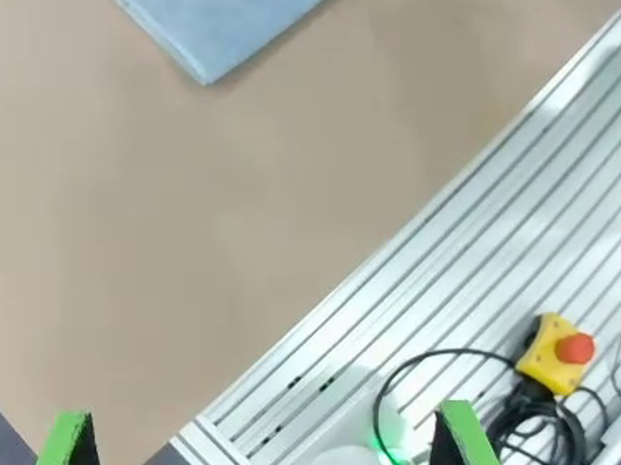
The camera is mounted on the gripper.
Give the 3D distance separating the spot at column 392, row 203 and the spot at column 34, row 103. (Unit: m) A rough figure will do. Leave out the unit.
0.41
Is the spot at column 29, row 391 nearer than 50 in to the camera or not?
yep
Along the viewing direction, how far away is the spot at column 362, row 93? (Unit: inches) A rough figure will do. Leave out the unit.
25
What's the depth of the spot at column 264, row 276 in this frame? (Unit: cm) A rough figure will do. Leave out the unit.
61
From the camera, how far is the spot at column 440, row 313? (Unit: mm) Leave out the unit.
743
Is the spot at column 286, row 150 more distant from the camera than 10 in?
yep
